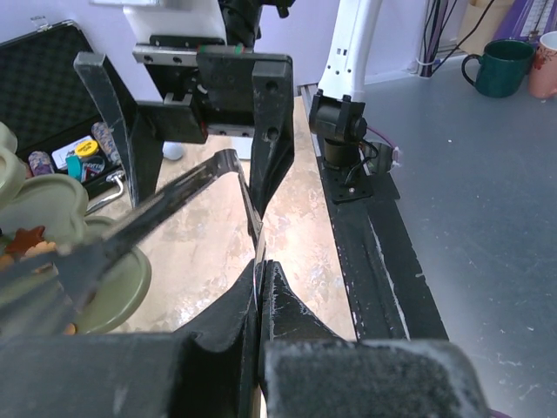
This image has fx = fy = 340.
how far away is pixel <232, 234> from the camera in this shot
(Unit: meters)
Pixel <232, 234> sits about 0.581 meters away.
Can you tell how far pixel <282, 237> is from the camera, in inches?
It's roughly 22.2 inches from the lens.
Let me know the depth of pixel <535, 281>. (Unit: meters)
Somewhere near 0.451 meters.
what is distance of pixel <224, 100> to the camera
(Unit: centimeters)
Close to 24.2 centimeters.
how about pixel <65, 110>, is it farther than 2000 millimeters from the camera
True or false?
false
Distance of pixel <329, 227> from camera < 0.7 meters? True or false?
true
